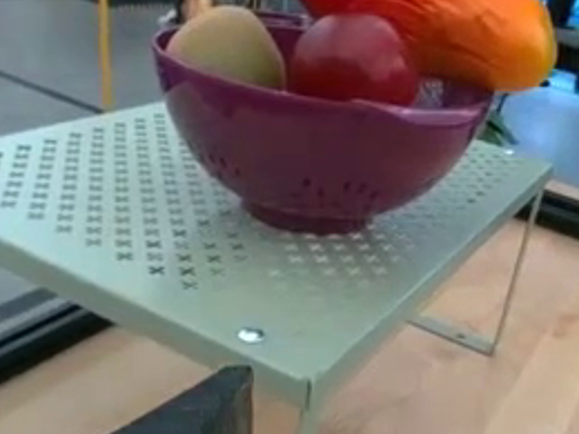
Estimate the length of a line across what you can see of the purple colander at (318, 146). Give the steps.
Actual span ≈ 11.2 cm
Edge pixels: (172, 119), (447, 171)
Span in the image = √((447 − 172)² + (171 − 119)²) = 280 px
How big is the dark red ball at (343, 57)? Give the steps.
Actual span ≈ 4.4 cm
Edge pixels: (293, 53), (410, 63)
Span in the image = √((410 − 293)² + (63 − 53)²) = 117 px
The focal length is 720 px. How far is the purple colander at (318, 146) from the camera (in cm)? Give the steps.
Distance from the camera = focal length × actual span ÷ span in the image = 720 × 11.2 ÷ 280 = 28.8 cm
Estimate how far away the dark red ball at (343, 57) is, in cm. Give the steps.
Distance from the camera = focal length × actual span ÷ span in the image = 720 × 4.4 ÷ 117 = 27.1 cm
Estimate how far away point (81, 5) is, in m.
4.86
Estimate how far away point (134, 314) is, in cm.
24.8
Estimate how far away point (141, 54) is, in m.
4.06
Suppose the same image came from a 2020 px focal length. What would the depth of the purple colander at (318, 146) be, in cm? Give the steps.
Distance from the camera = focal length × actual span ÷ span in the image = 2020 × 11.2 ÷ 280 = 80.8 cm
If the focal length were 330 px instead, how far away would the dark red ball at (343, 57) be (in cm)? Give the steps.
Distance from the camera = focal length × actual span ÷ span in the image = 330 × 4.4 ÷ 117 = 12.4 cm
